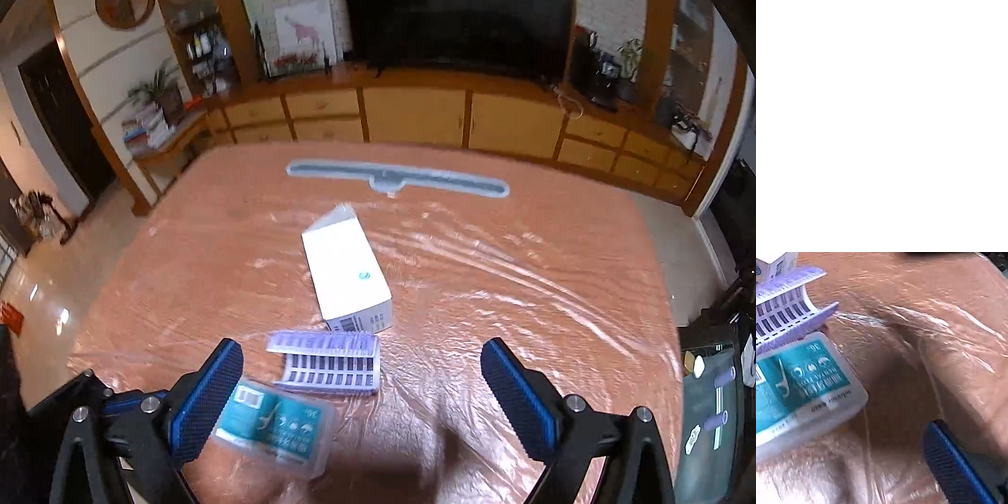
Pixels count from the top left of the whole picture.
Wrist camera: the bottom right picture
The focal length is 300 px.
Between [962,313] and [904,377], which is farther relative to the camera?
[962,313]

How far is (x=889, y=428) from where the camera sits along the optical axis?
19.8 centimetres

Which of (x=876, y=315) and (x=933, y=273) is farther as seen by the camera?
(x=933, y=273)

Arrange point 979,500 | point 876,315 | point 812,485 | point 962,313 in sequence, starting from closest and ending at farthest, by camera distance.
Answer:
point 979,500 → point 812,485 → point 876,315 → point 962,313

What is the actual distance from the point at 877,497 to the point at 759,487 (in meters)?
0.070

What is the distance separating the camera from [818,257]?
263 mm

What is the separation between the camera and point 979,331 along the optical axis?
0.978 feet

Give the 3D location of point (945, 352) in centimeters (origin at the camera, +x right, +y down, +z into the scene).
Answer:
(5.7, -2.1, 26.0)

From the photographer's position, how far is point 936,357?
25.1 cm

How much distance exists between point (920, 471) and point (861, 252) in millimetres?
223

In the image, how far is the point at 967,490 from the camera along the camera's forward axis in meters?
0.087

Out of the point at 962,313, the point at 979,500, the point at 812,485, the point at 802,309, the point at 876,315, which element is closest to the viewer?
the point at 979,500

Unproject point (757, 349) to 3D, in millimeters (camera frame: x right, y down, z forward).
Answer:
(-80, -18, 179)

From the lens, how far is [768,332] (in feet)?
0.603

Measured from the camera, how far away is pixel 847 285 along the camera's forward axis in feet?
0.842

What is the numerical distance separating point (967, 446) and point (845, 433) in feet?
0.316

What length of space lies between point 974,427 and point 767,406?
160 millimetres

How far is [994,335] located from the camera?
30.6 centimetres

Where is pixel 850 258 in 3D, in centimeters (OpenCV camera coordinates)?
(-2.8, -12.0, 28.1)

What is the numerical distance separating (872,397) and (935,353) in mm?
78

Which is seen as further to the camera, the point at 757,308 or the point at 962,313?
the point at 962,313

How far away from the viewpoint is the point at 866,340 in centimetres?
23.0
